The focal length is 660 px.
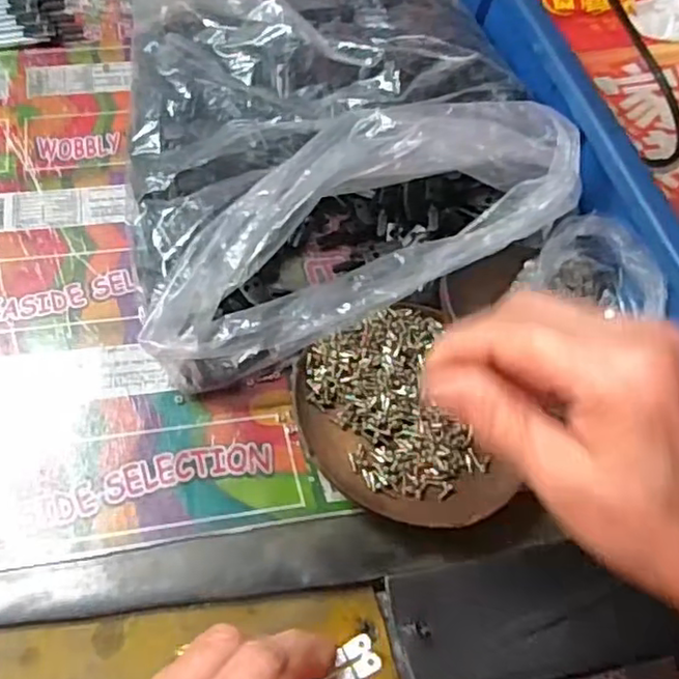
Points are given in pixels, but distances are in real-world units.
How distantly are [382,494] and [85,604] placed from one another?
0.456ft

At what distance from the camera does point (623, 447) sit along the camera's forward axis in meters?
0.22

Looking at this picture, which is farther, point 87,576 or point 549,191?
point 549,191

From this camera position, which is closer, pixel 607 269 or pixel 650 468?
pixel 650 468

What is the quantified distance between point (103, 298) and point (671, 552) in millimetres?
277

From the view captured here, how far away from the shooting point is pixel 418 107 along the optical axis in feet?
1.21

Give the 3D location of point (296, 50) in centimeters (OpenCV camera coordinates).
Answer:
(-3.0, -19.3, 43.0)

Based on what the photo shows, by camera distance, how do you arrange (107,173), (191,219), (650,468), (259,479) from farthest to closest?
(107,173) > (191,219) > (259,479) > (650,468)

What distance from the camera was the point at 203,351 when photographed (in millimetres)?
316

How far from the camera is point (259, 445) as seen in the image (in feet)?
1.08

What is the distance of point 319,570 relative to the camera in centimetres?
30.3

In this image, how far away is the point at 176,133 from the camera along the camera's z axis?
393 millimetres

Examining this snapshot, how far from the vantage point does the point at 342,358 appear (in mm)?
341

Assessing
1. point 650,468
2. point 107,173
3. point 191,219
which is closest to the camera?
point 650,468

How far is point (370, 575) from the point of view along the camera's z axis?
307mm

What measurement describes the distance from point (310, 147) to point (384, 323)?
0.331ft

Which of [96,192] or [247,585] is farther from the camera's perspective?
[96,192]

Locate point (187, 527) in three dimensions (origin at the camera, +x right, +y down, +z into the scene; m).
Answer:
(-0.071, 0.085, 0.301)

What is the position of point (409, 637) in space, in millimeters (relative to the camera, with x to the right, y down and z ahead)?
(26, 123, 295)

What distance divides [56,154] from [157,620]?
28.1 cm

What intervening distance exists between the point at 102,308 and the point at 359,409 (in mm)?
149

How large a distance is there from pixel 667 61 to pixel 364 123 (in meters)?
0.32

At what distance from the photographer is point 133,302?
35.4cm
